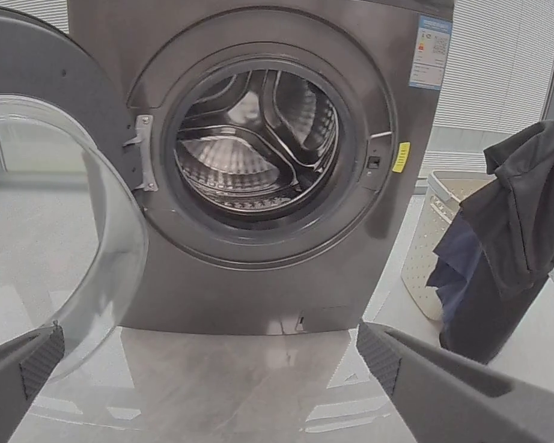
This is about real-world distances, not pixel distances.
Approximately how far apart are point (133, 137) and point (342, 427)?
665 mm

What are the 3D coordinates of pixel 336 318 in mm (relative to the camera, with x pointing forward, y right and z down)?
(748, 144, 229)

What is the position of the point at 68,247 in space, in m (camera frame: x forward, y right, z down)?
(0.319, -0.244, 0.039)

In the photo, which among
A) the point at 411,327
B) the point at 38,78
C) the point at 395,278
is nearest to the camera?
the point at 38,78

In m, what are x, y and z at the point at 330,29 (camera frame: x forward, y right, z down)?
(0.389, 0.086, -0.263)

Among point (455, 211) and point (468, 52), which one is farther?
point (468, 52)

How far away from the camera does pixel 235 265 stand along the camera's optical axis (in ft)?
1.962

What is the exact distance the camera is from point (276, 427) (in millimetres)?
576

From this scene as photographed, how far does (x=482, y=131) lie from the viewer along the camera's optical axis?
1.515 meters

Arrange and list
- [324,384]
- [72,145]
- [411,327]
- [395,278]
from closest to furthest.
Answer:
[72,145] → [324,384] → [411,327] → [395,278]

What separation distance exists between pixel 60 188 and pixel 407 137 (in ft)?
1.692

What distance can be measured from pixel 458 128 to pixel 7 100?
175.9 cm

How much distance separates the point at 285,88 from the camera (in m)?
0.695

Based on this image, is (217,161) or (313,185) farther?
(217,161)

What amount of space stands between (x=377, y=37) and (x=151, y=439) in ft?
2.545

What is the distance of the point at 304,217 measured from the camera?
1.858 feet

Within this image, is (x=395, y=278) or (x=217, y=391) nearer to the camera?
(x=217, y=391)

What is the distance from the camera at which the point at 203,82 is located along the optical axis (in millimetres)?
396

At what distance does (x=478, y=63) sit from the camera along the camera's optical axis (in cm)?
129.1

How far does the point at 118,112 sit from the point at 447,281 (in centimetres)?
78.3

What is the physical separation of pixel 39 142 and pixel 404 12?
50.4 cm

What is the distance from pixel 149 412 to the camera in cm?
54.2

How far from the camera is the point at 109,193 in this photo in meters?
0.312
